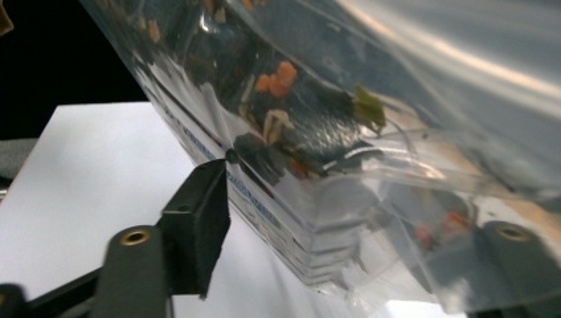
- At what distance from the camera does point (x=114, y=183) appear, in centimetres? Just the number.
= 29.1
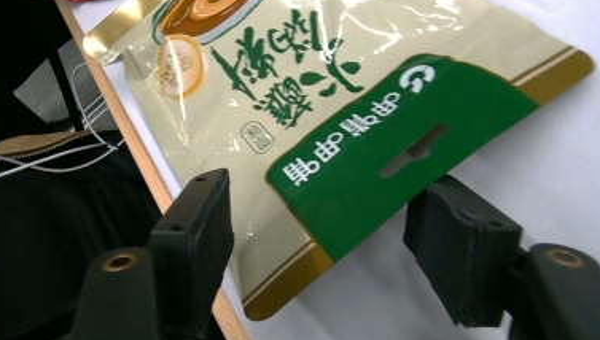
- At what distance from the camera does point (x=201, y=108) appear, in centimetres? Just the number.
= 15.7
